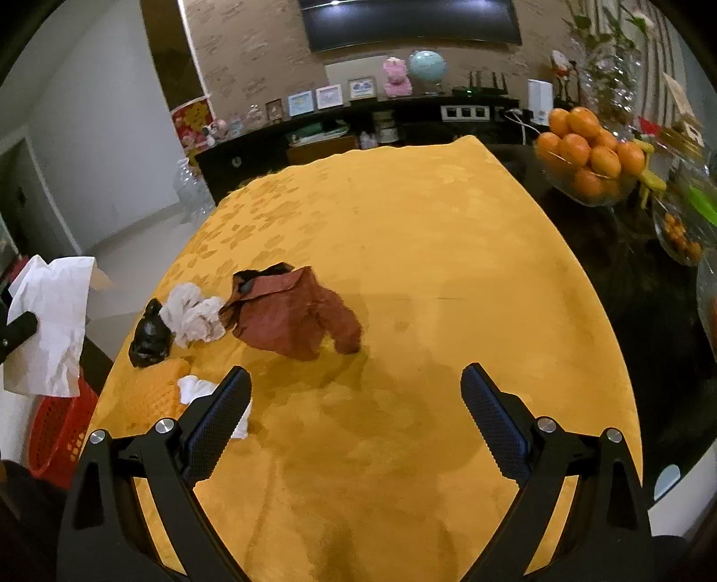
Operator: Is the spot at <263, 278> less than 0.5m away from where the picture was taken?
Robot: Yes.
Operator: Can you see whether the spot at <362, 485> or the spot at <567, 136> is farther from the camera?
Robot: The spot at <567, 136>.
Operator: Checking: how far is the spot at <332, 204> from my camera right now?
Robot: 0.38m.
Operator: How far back from the lens is the spot at <174, 183>?
Robot: 1.51m.
Operator: Report the depth value at the spot at <144, 213>.
Robot: 1.94m.
Operator: What's the depth of the spot at <475, 264> in this frame?
Robot: 0.24m.
